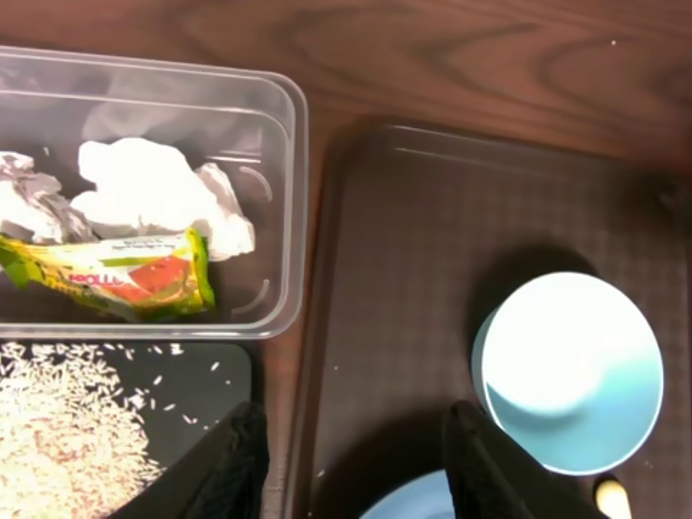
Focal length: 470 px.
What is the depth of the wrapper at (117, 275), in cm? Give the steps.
Real size ≈ 11.0 cm
Endpoints: (12, 279), (207, 273)
Size in the image = √((207 - 12)² + (279 - 273)²) = 195 px
Depth = focal length · real size / size in the image = 470 · 11.0 / 195 = 26.5 cm
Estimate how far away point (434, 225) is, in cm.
33.8
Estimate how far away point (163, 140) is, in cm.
30.3
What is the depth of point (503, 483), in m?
0.061
